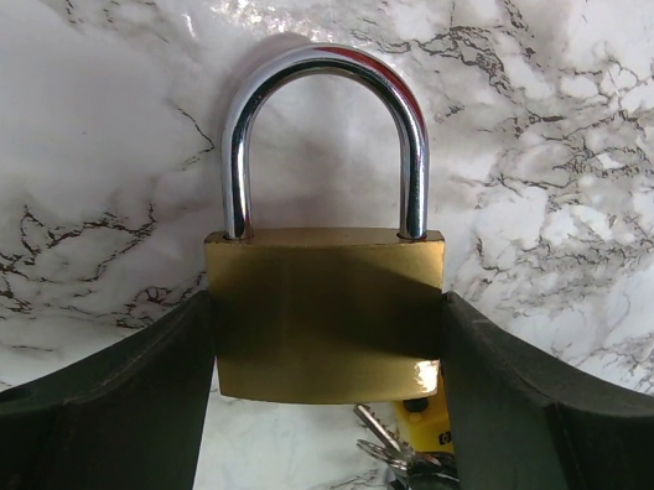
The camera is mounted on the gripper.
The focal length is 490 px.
required jaw opening for the brass padlock (inches): 2.1
the brass padlock len (inches): 3.9
the brass padlock depth (from camera) (inches): 5.3
